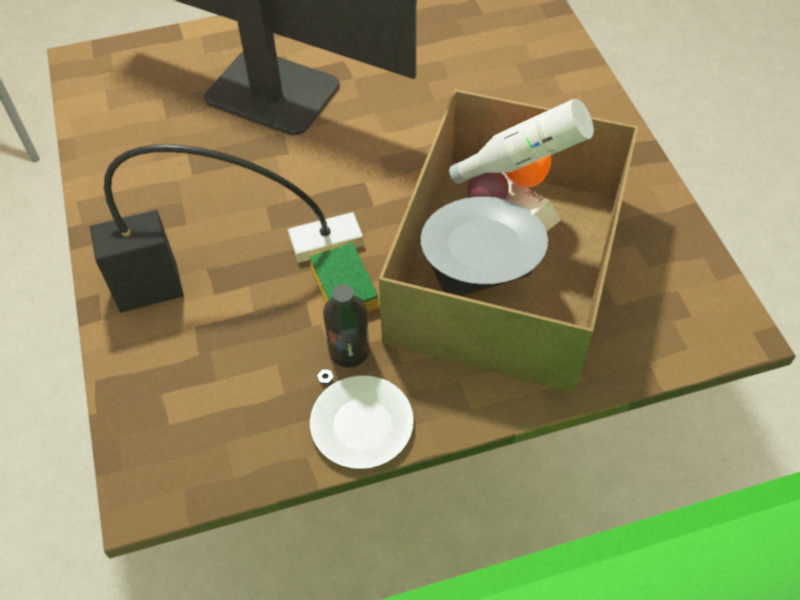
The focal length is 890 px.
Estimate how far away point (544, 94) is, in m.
1.696
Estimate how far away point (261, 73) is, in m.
1.630
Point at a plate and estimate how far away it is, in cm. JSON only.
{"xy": [484, 240], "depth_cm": 133.9}
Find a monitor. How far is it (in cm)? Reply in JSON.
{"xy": [314, 25], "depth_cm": 151.3}
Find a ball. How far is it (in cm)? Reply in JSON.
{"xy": [488, 185], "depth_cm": 139.2}
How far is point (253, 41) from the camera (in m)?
1.573
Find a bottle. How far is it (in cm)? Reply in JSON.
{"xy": [529, 141], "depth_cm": 130.0}
